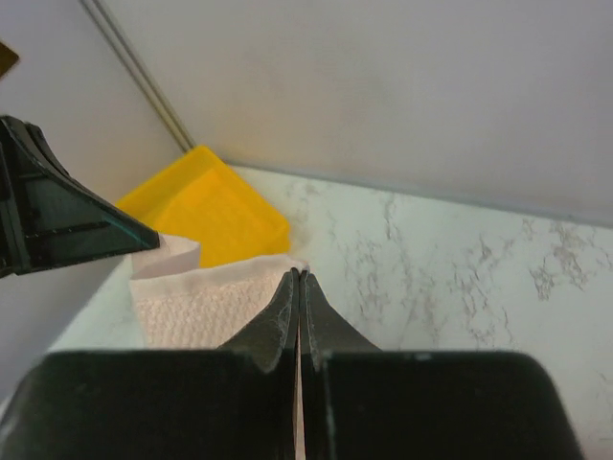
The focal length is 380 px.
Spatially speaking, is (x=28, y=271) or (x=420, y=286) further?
(x=420, y=286)

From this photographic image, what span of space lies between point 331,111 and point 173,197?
17.14 inches

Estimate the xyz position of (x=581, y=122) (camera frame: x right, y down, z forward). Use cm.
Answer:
(32.9, -12.9, 44.0)

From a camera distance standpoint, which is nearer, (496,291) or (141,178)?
(496,291)

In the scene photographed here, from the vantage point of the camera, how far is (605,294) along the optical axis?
46.7 cm

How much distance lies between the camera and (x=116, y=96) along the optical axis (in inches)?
29.83

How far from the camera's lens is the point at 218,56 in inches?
24.96

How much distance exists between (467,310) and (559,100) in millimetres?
280

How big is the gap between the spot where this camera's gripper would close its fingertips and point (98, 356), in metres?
0.116

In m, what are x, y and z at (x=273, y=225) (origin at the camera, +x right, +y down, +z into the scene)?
(-0.056, -0.010, 0.676)

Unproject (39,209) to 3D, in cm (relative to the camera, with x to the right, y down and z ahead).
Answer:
(-16.8, -1.4, 23.5)

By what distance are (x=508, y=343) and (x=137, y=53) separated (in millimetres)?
810

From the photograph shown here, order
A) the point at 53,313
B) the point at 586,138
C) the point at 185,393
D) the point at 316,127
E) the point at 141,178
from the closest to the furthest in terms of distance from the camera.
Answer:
the point at 185,393 → the point at 586,138 → the point at 316,127 → the point at 53,313 → the point at 141,178

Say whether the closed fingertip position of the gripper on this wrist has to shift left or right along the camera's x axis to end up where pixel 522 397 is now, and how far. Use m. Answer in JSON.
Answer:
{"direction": "right", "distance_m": 0.020}

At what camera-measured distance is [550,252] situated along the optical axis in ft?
1.707

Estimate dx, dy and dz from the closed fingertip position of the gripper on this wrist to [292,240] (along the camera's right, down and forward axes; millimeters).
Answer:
(-20, -4, 524)

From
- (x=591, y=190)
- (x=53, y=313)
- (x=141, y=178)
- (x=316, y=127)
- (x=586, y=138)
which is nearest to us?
(x=586, y=138)

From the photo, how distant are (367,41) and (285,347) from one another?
498mm

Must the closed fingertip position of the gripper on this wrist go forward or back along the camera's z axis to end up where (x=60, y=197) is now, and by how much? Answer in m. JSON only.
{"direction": "forward", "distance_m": 0.091}

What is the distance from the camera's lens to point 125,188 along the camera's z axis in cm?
82.6

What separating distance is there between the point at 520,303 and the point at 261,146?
549 mm

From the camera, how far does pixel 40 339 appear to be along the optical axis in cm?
72.9

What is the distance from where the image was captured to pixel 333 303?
57.2 centimetres

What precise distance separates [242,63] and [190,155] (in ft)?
0.951

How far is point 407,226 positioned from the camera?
2.029ft

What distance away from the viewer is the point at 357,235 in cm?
63.9

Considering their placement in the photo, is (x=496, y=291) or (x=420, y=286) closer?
(x=496, y=291)
